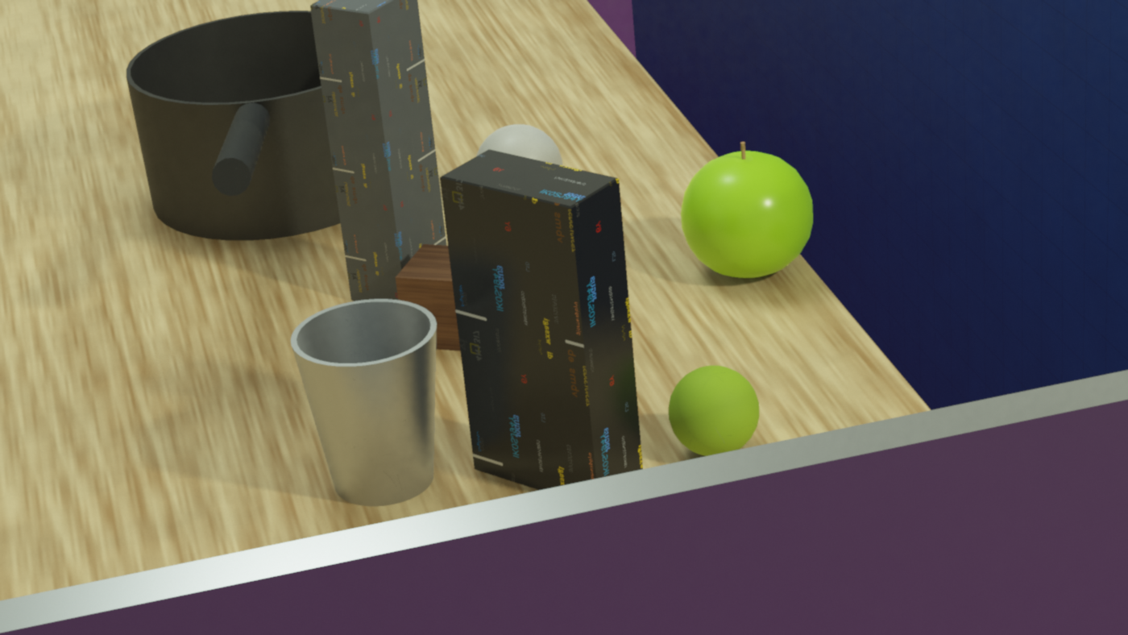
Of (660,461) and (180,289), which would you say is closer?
(660,461)

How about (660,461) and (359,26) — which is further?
(359,26)

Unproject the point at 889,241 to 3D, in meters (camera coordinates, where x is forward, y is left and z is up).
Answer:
(2.312, -0.308, 0.072)

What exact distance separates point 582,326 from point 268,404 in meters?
0.25

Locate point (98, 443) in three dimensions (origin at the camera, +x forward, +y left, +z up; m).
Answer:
(1.345, 0.256, -0.069)

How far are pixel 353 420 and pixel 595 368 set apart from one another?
126 mm

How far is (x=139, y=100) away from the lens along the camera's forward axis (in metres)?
1.56

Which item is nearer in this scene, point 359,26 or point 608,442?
point 608,442

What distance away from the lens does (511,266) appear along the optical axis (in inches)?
47.35

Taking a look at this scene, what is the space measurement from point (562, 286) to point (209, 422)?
0.27m

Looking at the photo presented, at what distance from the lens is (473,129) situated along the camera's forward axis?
1.71 m

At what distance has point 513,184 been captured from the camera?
1.19 metres

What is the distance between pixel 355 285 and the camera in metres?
1.47

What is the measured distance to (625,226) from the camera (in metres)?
1.54

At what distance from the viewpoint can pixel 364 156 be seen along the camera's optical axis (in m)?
1.42

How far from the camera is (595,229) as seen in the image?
46.49 inches

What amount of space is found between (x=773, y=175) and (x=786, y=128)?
1.16 m
